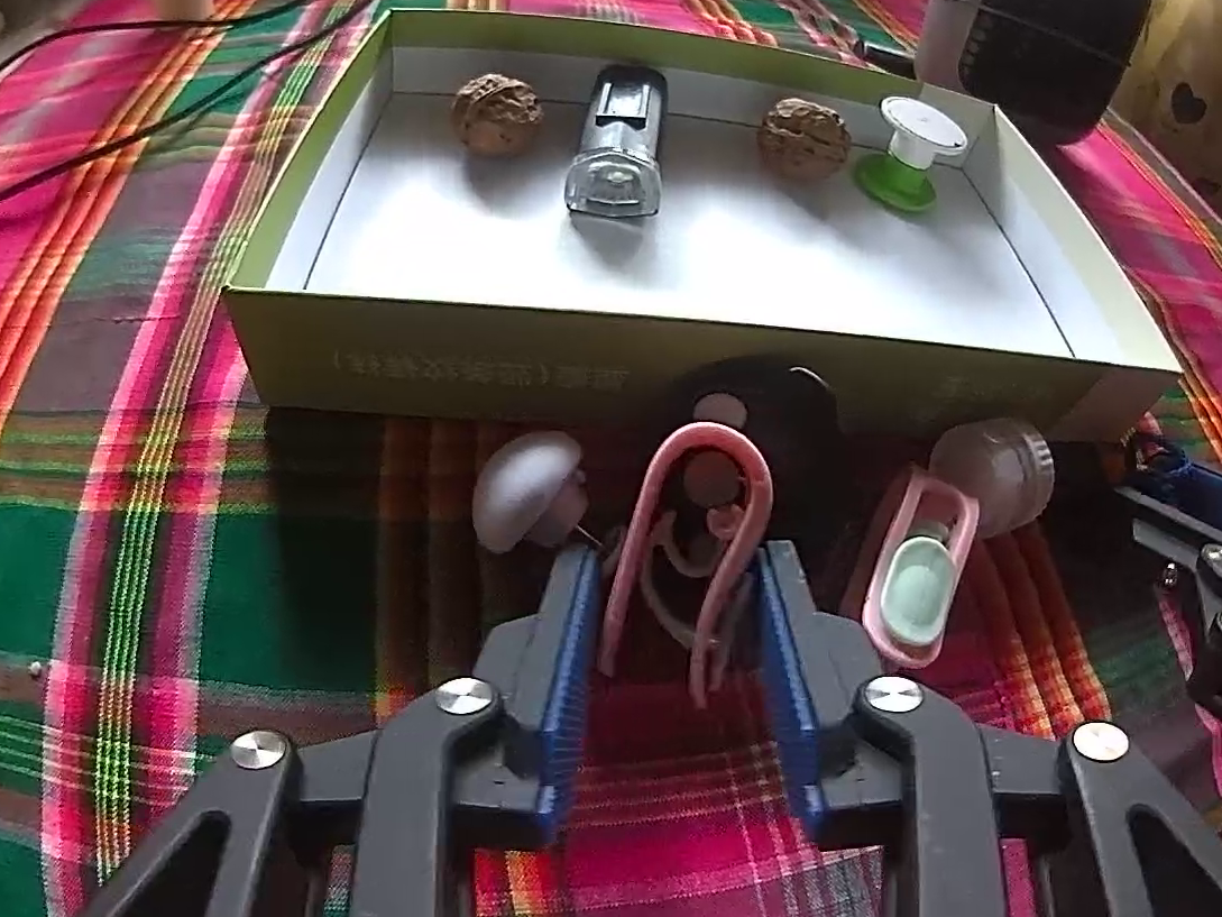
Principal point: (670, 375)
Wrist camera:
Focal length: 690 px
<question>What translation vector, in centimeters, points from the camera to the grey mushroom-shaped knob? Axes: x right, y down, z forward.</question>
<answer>(-2.7, 1.9, 12.3)</answer>
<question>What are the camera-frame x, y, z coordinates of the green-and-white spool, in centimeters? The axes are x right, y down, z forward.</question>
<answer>(8.4, -8.1, 22.6)</answer>
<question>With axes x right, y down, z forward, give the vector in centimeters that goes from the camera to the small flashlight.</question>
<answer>(-1.5, -6.4, 18.3)</answer>
